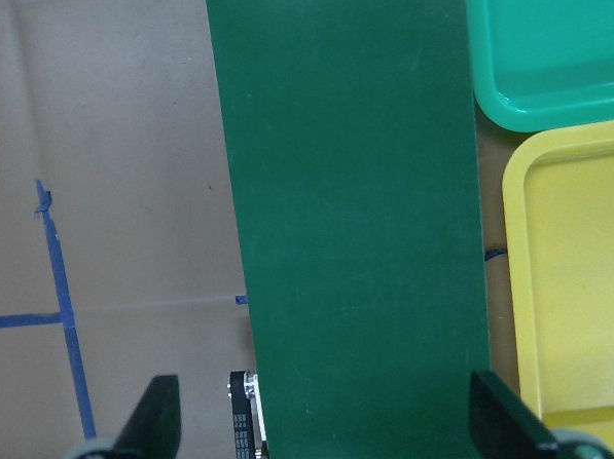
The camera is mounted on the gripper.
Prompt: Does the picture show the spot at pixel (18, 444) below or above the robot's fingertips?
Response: below

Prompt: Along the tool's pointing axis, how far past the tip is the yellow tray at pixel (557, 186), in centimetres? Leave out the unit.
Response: 19.5

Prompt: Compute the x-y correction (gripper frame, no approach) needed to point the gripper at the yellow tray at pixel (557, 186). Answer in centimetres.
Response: 18.7 right / 6.0 up

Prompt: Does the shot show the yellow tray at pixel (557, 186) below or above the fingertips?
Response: above

